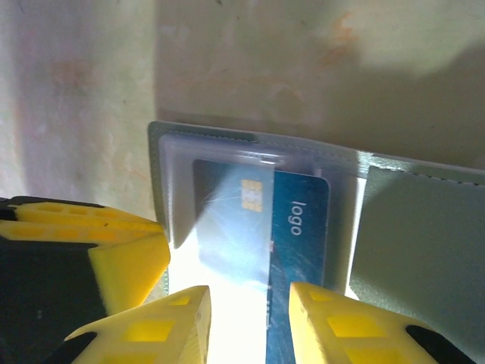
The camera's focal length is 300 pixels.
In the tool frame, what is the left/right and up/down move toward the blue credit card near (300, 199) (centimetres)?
right 1.6 cm, then up 2.9 cm
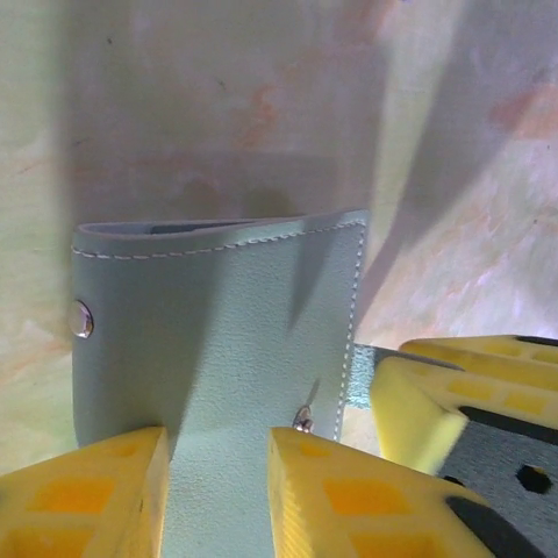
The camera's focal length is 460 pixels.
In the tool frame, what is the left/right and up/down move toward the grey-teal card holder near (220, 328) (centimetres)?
right 0.1 cm, then up 1.9 cm
